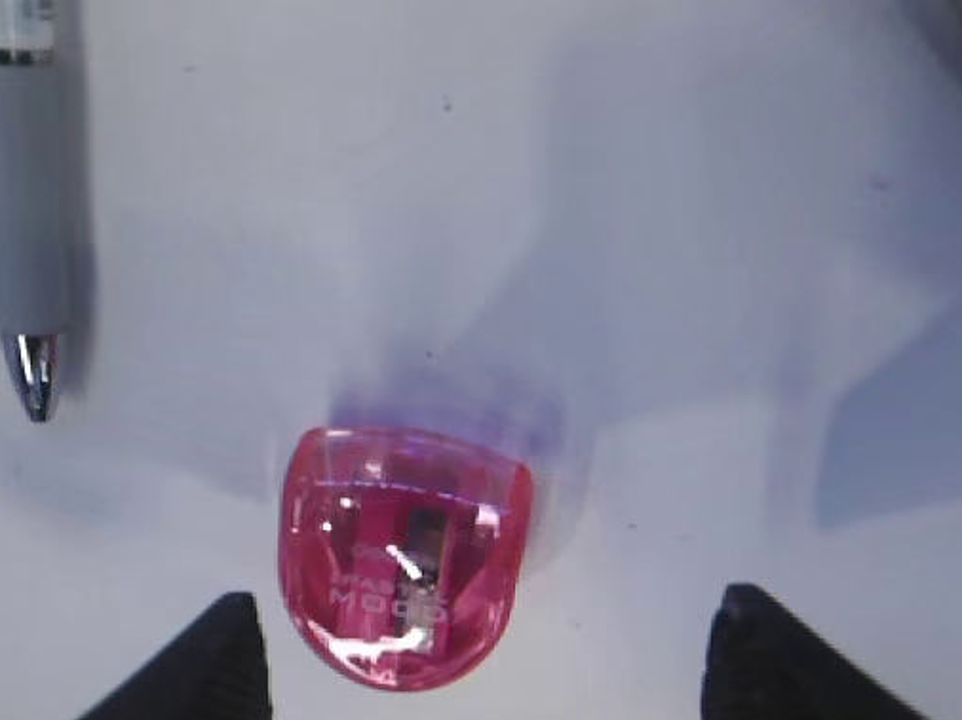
Prompt: how much sideways and how much vertical for the gripper to target the grey pen at (10, 75)
Response: left: 62 mm and up: 63 mm

Prompt: how much sideways and how much vertical for the gripper to target the pink translucent pencil sharpener
Response: left: 11 mm and up: 0 mm

Prompt: how much further forward from the gripper tips to the grey pen at (10, 75)
Response: 36 mm

Prompt: How far forward, along the gripper's axis, is the pink translucent pencil sharpener from the tips of the jaws?
Response: 19 mm

